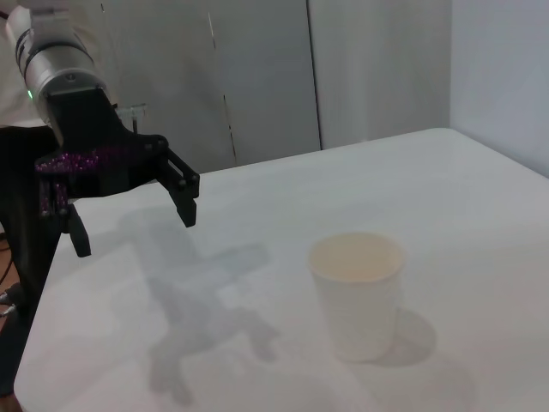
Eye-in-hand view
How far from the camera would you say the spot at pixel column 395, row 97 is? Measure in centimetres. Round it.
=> roughly 127 cm
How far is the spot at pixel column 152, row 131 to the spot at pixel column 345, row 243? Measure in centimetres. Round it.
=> roughly 164 cm
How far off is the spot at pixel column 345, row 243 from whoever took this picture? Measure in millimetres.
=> roughly 417 mm
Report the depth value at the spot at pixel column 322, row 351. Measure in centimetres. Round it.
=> roughly 43 cm
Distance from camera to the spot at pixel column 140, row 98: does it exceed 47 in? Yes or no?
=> yes
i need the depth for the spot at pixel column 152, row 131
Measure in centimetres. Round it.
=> roughly 194 cm
